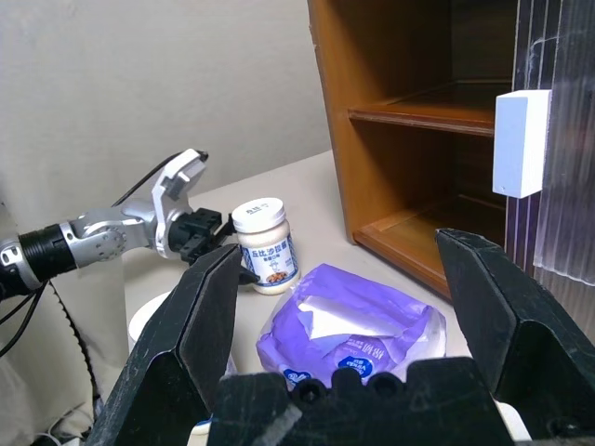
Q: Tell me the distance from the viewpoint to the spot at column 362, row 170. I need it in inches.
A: 16.6 in
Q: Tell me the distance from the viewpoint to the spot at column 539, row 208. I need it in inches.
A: 9.0 in
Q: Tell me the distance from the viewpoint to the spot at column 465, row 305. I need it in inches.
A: 3.6 in
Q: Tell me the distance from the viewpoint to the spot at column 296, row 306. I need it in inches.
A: 11.8 in
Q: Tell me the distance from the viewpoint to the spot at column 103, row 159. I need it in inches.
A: 34.7 in
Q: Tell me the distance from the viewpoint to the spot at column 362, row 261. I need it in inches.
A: 16.8 in
